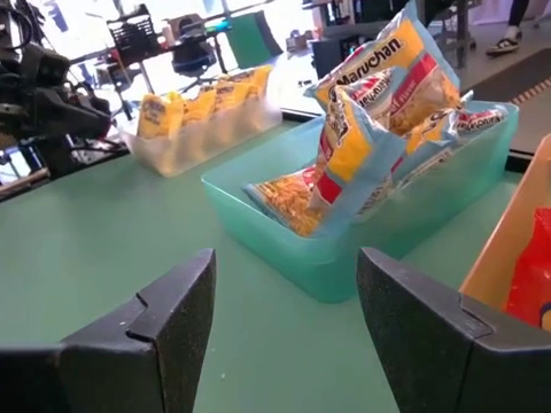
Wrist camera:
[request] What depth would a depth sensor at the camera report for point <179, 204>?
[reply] 472 mm, roughly.
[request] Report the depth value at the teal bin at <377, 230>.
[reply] Approximately 271 mm.
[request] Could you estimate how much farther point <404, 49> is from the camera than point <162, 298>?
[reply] Estimated 283 mm.
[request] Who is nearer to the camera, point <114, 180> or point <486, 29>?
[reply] Going with point <114, 180>.
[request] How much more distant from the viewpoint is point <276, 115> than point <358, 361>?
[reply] I'd say 445 mm.
